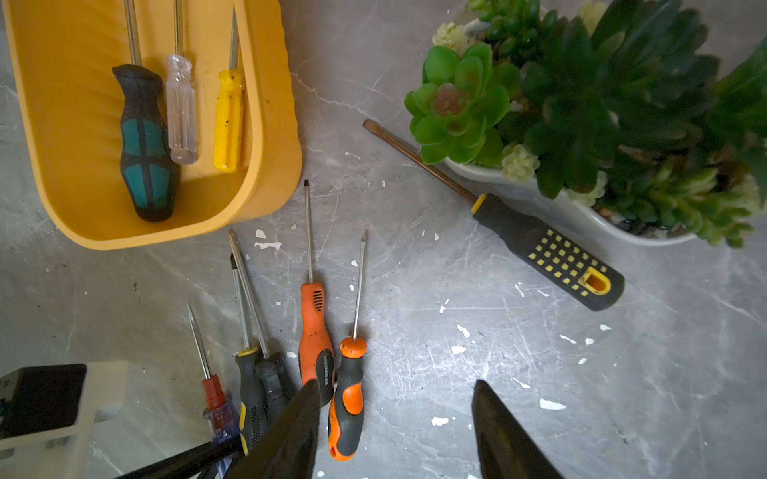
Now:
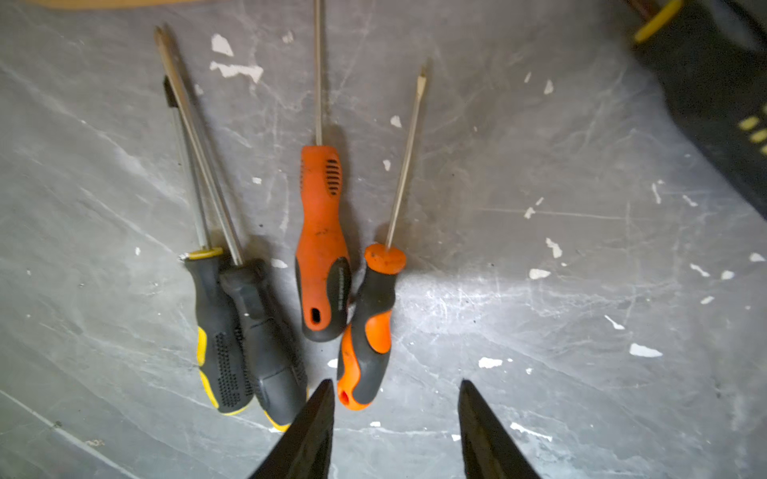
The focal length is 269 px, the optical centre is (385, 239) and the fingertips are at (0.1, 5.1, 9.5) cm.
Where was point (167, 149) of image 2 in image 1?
[229, 290]
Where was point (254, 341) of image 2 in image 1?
[274, 410]
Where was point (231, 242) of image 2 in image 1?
[263, 343]
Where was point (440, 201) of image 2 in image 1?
[386, 306]
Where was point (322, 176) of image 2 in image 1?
[311, 301]
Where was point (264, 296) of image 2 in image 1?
[281, 378]
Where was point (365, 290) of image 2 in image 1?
[341, 369]
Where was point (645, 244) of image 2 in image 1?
[523, 324]
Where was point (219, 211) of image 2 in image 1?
[256, 324]
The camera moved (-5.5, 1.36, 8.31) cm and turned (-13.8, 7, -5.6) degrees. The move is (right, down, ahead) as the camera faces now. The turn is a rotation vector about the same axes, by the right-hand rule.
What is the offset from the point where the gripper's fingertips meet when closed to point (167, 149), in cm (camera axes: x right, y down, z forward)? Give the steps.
Match in image 1: (229, 290)
Lens distortion: small, but non-square pixels can throw off triangulation
Depth ≈ 13.6 cm
Right of the camera ≈ -11.1 cm
Down from the camera ≈ -4.3 cm
Offset = (right, down, depth) - fingertips = (-11.1, -4.3, 13.6) - (0.1, 5.1, 9.5) = (-11.2, -9.4, 4.1) cm
Would the fingertips close on that exact spot? no
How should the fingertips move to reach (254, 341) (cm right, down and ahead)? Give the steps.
Match in image 1: (274, 410)
Lens distortion: small
With the camera's turn undone = (274, 410) rotated by (13.8, -7, 5.6) degrees = (236, 325)
Disparity in x = 236 - 254 = -18 px
Pixels from centre = 236 - 385 = -149 px
Depth = (focal length × move right - pixels from centre × move ahead) / disparity = (269 × (-5.5) - (-149) × 8.31) / (-18) = (-1479.5 - (-1238.19)) / (-18) = -241.31 / (-18) = 13.4 cm
Right of the camera ≈ -6.5 cm
Down from the camera ≈ 4.7 cm
Offset = (right, down, depth) - fingertips = (-6.5, 4.7, 13.4) - (0.1, 5.1, 9.5) = (-6.6, -0.4, 3.9) cm
Would the fingertips close on that exact spot? no
